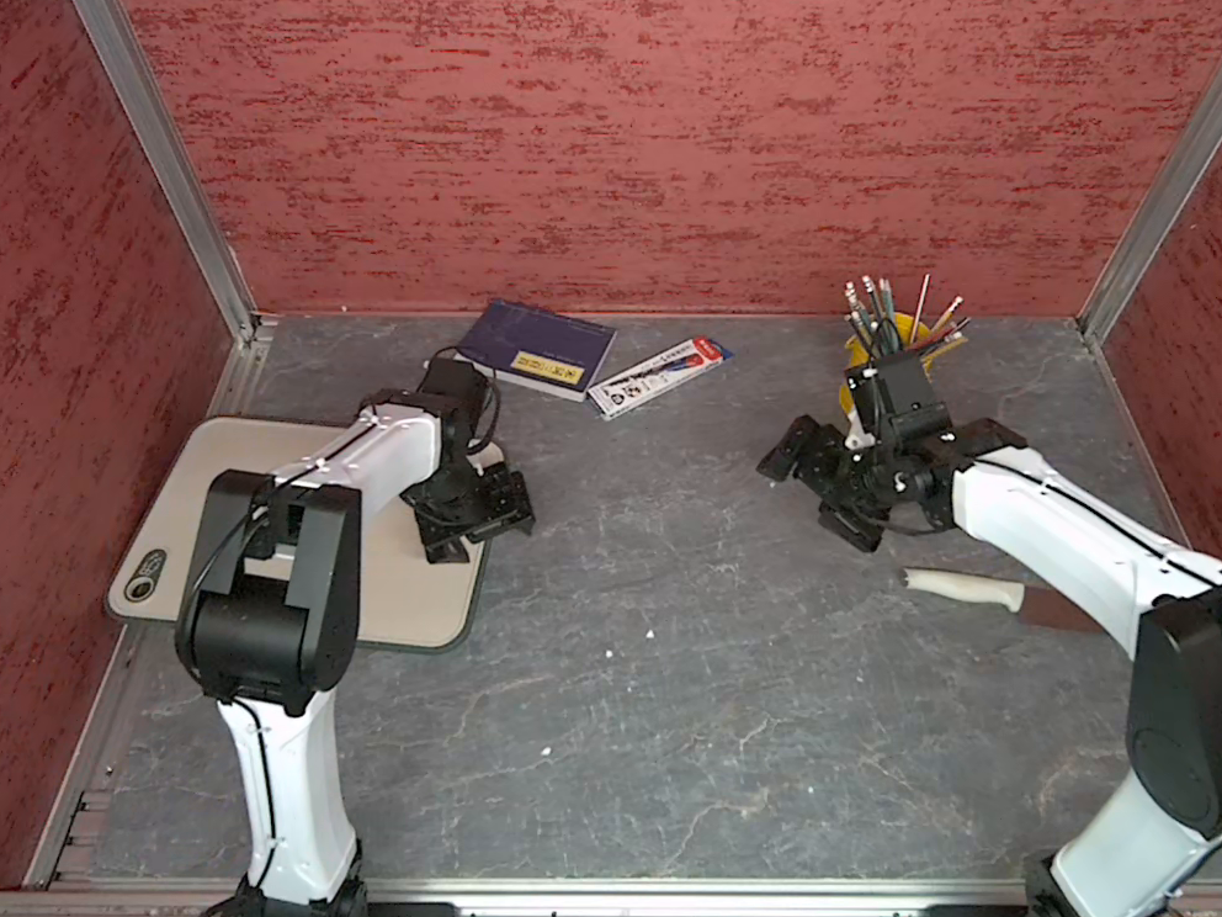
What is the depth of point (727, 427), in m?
1.122
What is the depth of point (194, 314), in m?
1.150
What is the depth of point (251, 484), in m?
0.551
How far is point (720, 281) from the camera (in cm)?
122.9
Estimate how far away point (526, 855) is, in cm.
80.8
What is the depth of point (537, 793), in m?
0.843
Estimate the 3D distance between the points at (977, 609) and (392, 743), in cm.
62.5
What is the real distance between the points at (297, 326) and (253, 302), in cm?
8.9
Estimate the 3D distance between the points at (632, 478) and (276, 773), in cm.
55.8
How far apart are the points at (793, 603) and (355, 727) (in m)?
0.469
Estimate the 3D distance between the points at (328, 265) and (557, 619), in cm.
59.1
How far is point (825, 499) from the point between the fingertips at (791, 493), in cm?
10.3
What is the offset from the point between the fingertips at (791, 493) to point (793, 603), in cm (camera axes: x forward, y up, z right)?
4.6, -12.4, 1.1
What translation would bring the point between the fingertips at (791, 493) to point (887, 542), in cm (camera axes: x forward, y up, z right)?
9.0, -6.5, 12.5
